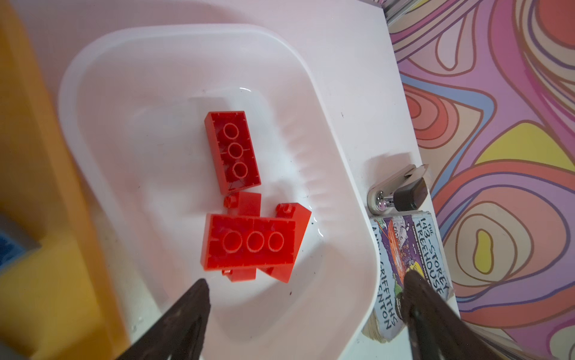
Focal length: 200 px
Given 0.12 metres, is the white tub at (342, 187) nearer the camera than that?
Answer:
No
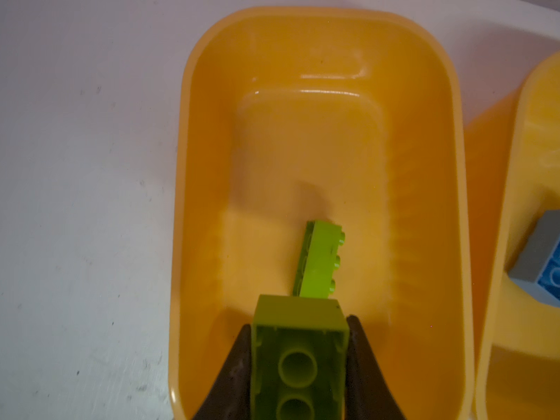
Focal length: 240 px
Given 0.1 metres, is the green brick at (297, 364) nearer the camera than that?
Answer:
Yes
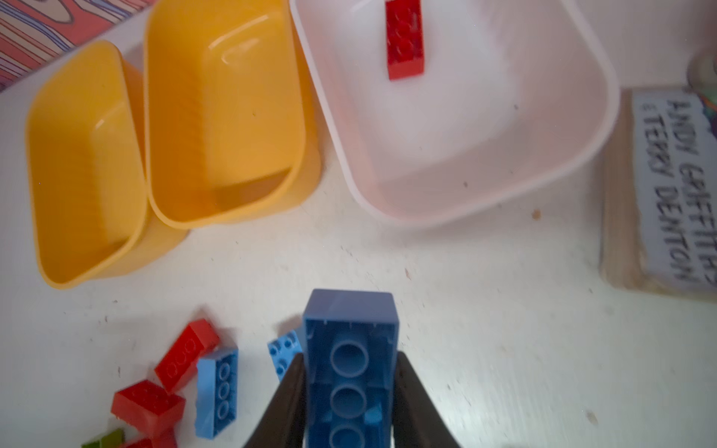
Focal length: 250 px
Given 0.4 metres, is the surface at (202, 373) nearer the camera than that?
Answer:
Yes
